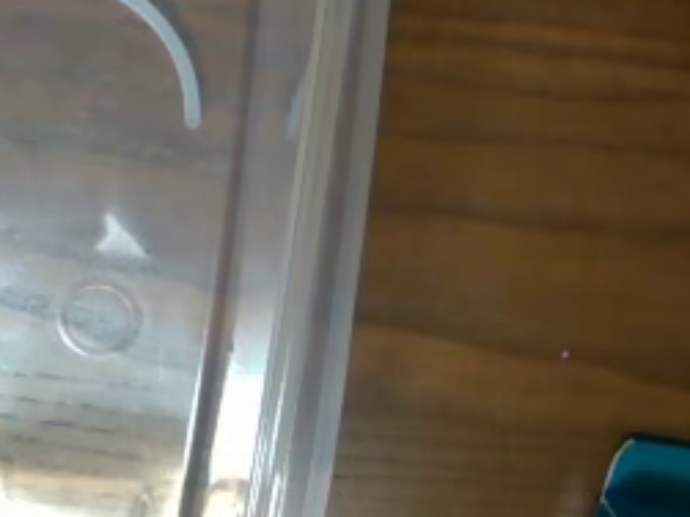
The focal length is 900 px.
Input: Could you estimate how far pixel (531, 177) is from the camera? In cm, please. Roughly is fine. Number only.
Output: 20
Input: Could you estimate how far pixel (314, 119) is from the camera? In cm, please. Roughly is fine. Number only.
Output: 19
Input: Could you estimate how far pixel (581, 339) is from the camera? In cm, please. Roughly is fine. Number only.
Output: 21
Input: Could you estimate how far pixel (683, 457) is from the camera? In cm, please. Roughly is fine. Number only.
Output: 22
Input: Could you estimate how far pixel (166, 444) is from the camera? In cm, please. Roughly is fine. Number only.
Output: 21
